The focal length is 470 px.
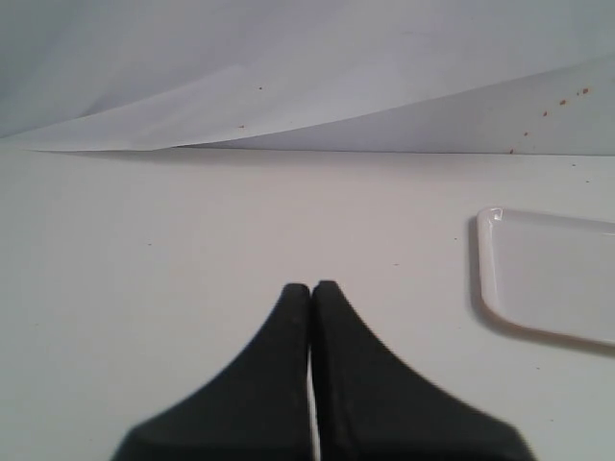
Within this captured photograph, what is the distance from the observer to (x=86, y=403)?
1.048 ft

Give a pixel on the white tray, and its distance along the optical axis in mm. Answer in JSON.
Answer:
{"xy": [538, 279], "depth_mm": 431}

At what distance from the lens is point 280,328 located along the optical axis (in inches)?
3.76

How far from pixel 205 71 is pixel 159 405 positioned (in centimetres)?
41.9

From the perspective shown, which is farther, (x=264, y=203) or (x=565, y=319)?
(x=264, y=203)

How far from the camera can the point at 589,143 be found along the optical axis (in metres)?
0.663

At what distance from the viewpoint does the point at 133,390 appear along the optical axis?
32.9cm

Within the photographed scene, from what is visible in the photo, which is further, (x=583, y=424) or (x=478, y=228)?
(x=478, y=228)

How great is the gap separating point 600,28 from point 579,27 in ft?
0.075

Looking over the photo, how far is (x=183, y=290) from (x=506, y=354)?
269 millimetres

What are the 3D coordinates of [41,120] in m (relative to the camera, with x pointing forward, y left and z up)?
(0.658, 0.364, 0.122)

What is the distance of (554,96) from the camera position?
0.627 m

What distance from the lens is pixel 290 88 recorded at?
23.91 inches

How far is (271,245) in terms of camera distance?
479mm

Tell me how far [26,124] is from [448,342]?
620mm

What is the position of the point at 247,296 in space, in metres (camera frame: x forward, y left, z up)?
(0.413, 0.051, -0.076)

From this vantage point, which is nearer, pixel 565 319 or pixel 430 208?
pixel 565 319

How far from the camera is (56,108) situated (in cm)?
64.6
